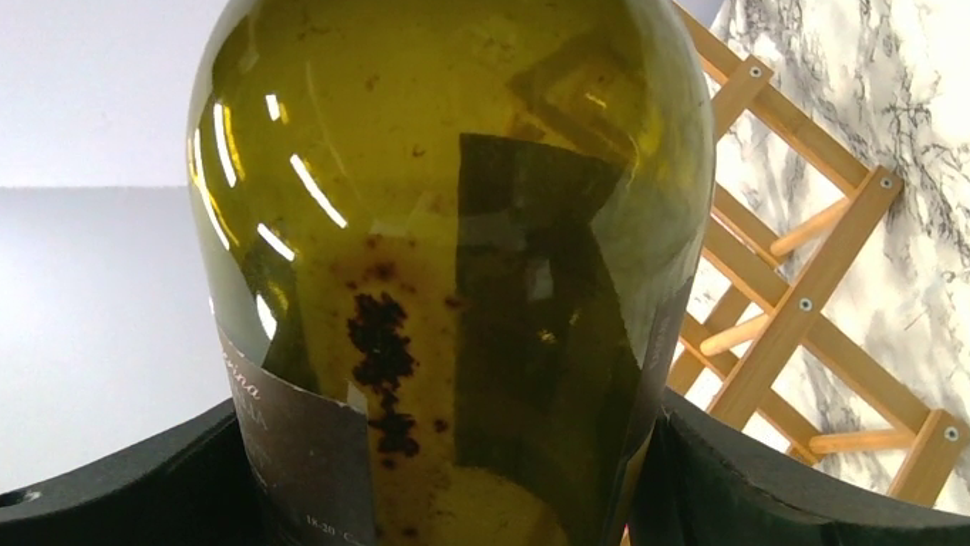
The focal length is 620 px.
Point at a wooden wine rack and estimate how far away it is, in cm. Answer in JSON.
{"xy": [744, 249], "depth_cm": 35.7}
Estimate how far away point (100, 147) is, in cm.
70.9
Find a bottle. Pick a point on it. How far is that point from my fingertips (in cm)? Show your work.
Where the fingertips would meet: pixel (454, 385), depth ≈ 14.9 cm
Bottle: pixel (451, 132), depth ≈ 6.0 cm
Ahead = object depth − fingertip depth = 6.0 − 14.9 = -8.9 cm
Right of the fingertips ≈ 0.4 cm
Down from the fingertips ≈ -3.6 cm
Total distance = √(ahead² + right² + down²) = √((-8.9)² + 0.4² + (-3.6)²) = 9.6 cm
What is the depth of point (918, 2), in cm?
36.1
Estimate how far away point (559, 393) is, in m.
0.072
